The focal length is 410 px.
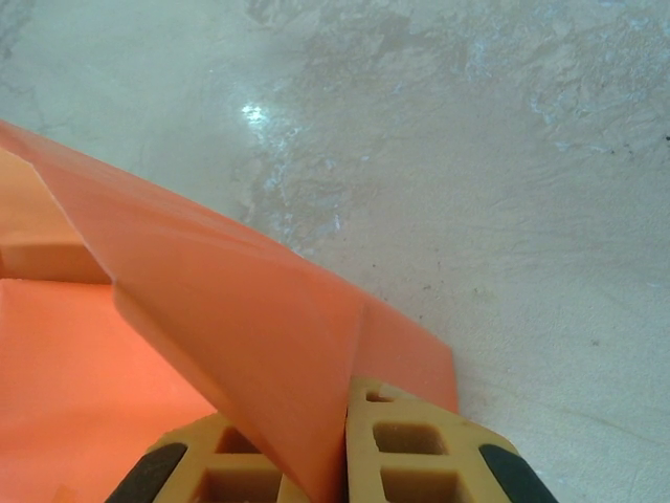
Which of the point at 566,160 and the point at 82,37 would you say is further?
the point at 82,37

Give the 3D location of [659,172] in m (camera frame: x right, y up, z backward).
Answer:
(0.163, 0.038, -0.204)

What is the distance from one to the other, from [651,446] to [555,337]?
2.27 inches

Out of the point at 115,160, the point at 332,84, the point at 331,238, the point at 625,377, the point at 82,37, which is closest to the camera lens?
the point at 625,377

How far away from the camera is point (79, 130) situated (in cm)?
41.4

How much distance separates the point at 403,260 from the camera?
247mm

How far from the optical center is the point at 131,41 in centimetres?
41.3

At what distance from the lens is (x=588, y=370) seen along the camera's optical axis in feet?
0.648

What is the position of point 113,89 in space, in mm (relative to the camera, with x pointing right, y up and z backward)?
(-217, 158, -406)

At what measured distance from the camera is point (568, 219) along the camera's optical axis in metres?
0.216

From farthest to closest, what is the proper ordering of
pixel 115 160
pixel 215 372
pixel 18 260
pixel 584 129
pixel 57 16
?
pixel 57 16 → pixel 115 160 → pixel 584 129 → pixel 18 260 → pixel 215 372

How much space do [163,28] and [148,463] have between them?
0.437 m

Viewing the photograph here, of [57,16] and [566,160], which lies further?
[57,16]

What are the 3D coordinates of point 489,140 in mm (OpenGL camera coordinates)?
(93, 64, -242)

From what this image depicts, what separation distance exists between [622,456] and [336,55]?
0.963ft

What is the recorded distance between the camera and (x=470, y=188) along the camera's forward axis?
0.790 ft

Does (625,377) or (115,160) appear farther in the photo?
(115,160)

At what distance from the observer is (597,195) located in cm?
21.3

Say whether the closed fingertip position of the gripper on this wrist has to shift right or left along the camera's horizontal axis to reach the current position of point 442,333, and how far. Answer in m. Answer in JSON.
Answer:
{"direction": "right", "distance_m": 0.060}

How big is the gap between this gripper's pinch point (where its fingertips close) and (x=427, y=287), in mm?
154

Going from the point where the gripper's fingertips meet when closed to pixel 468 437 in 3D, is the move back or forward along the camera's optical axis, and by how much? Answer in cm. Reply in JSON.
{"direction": "back", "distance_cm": 2.8}

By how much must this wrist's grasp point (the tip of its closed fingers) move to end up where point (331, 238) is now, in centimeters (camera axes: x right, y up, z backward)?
(-0.1, 4.1, -17.6)

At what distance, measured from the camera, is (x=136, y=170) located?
364 millimetres

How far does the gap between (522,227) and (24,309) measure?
227 millimetres

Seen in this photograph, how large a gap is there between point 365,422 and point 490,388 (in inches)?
6.56

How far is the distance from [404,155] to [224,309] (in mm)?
214

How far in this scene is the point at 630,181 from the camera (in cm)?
20.8
